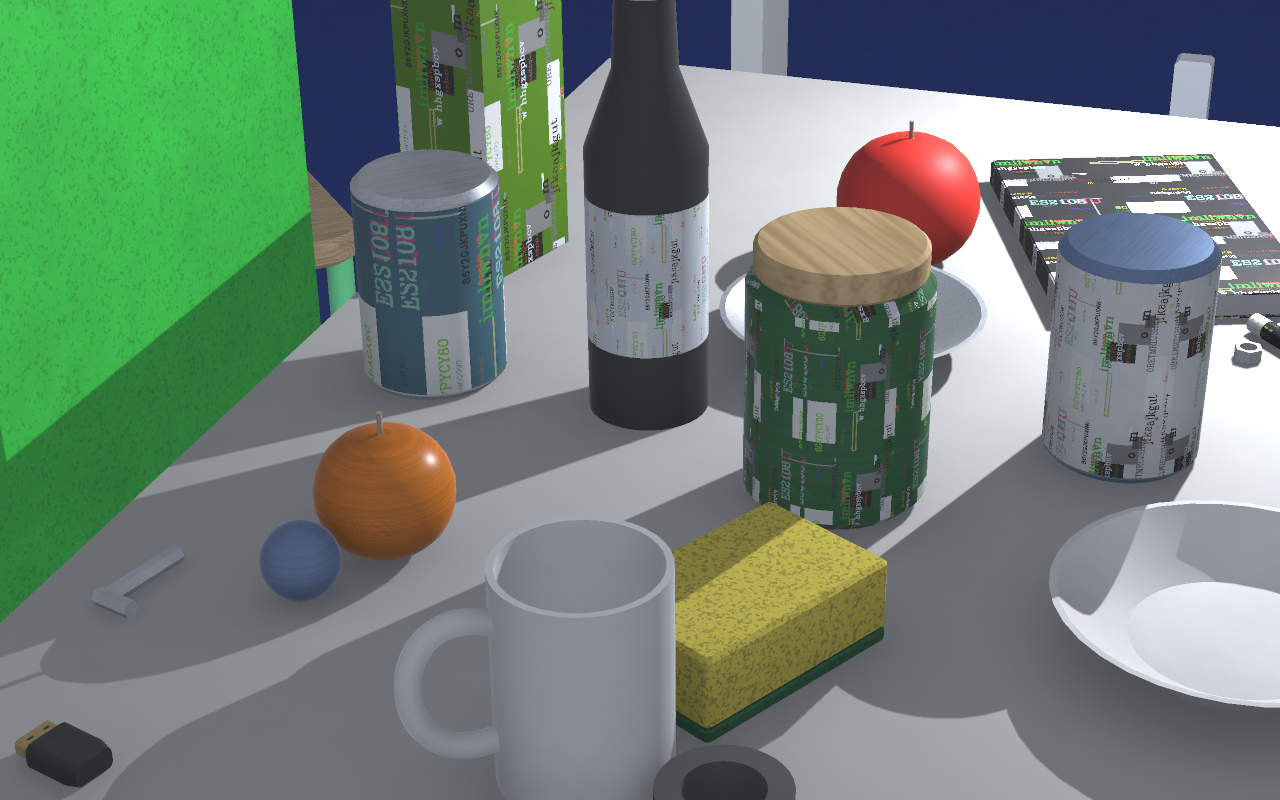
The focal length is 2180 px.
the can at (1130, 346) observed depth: 98.5 centimetres
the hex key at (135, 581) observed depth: 94.8 centimetres
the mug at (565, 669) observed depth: 77.2 centimetres
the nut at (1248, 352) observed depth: 112.6 centimetres
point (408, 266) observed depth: 106.7 centimetres
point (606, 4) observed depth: 438.2 centimetres
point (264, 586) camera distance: 95.3 centimetres
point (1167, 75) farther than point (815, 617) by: 310.0 centimetres
